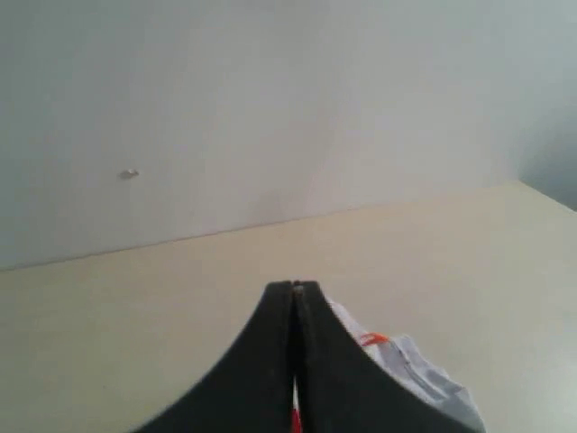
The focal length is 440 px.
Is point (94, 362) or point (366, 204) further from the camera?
point (366, 204)

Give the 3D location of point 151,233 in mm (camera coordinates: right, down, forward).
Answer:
(-205, 55, 670)

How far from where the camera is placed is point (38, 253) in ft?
2.00

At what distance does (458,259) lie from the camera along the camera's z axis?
0.75m

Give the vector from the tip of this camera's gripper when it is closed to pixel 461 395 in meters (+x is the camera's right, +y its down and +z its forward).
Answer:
(0.193, 0.190, 0.381)

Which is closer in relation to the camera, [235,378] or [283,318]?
[235,378]

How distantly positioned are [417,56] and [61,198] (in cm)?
55.7

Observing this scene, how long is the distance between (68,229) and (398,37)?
1.782 feet

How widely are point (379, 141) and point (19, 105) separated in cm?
52.5

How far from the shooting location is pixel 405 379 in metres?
0.51

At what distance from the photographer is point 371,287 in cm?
65.7

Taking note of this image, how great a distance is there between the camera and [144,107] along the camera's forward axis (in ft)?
1.85

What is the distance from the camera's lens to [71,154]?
1.828 feet

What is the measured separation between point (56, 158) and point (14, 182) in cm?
5.6

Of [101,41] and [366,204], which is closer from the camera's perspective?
[101,41]

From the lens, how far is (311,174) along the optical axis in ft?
2.43

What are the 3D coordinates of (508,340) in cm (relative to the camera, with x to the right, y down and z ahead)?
(29.2, 19.0, 59.2)

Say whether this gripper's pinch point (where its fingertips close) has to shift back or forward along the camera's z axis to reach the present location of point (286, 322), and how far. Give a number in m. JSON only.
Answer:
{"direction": "back", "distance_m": 0.027}

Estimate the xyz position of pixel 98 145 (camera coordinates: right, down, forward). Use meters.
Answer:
(-0.238, -0.064, 0.565)

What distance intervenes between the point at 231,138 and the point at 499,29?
18.84 inches

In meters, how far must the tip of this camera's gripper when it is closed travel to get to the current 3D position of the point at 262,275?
0.54

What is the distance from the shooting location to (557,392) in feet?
1.72

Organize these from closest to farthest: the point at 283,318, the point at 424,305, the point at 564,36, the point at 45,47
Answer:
1. the point at 283,318
2. the point at 45,47
3. the point at 424,305
4. the point at 564,36

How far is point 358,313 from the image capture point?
60.7 cm

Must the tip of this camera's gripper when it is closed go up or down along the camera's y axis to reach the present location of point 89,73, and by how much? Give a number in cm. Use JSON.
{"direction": "up", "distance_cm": 17.3}

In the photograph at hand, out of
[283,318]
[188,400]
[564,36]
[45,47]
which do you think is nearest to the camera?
[188,400]

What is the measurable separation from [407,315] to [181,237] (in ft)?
1.17
